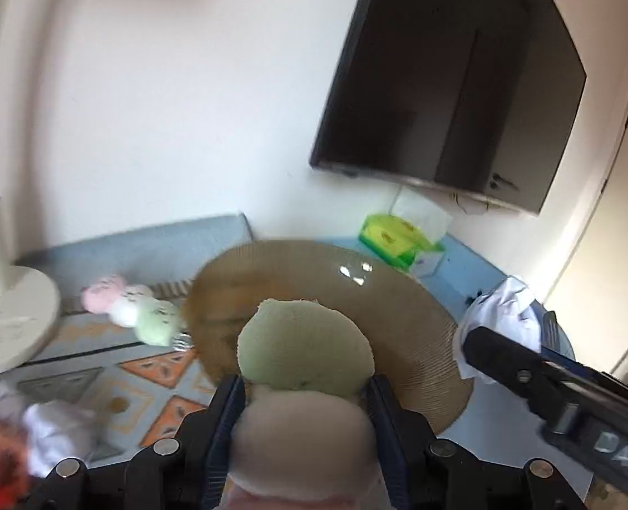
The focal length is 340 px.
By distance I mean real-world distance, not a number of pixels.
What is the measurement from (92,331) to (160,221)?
0.549 feet

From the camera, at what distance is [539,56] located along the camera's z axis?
1.640 feet

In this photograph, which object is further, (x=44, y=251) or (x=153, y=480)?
(x=44, y=251)

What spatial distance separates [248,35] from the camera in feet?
1.111

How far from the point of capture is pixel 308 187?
20.24 inches

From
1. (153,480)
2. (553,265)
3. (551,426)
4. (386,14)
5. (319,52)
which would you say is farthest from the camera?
(553,265)

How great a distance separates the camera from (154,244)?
409mm

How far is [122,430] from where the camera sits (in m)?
0.216

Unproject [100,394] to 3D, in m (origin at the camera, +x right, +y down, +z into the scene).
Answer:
(-0.186, 0.116, 0.237)

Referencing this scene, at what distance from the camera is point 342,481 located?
0.079 metres

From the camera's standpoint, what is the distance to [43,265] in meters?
0.323

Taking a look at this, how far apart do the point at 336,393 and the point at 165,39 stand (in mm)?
375

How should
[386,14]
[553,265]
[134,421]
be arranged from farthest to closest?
[553,265], [386,14], [134,421]

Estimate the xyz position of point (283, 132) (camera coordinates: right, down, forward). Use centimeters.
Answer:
(-3.9, -16.6, 44.0)

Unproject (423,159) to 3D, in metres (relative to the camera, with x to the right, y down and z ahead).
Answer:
(0.158, -0.141, 0.467)

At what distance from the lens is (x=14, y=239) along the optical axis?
28.6 cm

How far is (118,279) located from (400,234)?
46.3 centimetres

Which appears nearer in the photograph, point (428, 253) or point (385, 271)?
point (385, 271)

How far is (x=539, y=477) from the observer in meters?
0.054

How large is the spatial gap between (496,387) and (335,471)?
418 mm

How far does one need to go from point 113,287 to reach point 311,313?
29.8 cm

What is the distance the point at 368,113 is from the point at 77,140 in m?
0.329
